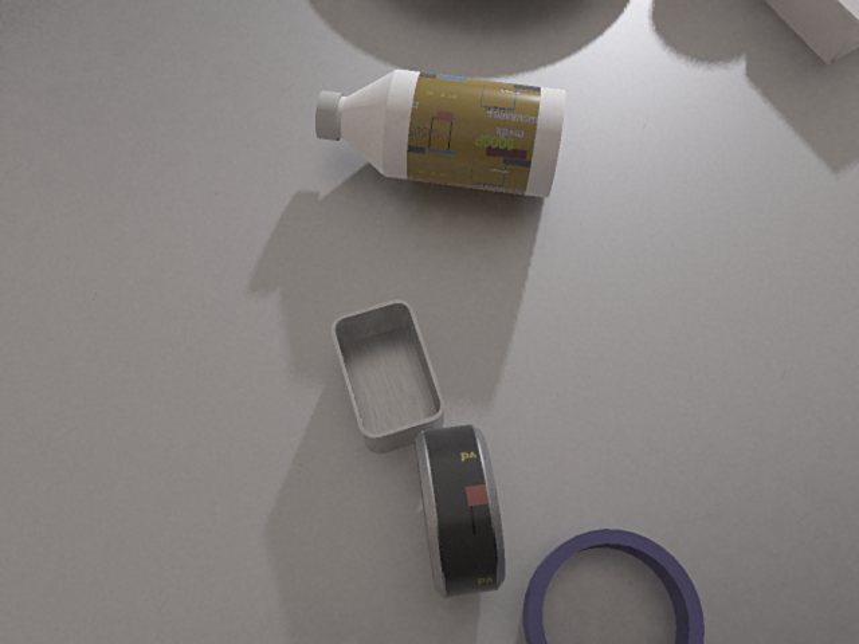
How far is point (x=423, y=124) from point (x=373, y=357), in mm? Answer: 144 millimeters
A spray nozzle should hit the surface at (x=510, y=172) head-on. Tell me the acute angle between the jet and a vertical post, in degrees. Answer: 71°
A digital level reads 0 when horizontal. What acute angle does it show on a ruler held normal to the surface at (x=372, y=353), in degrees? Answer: 90°
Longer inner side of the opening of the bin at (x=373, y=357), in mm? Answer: 70 millimeters
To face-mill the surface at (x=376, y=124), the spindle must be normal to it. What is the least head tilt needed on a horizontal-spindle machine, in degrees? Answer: 41°
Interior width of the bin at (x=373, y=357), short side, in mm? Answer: 44 millimeters
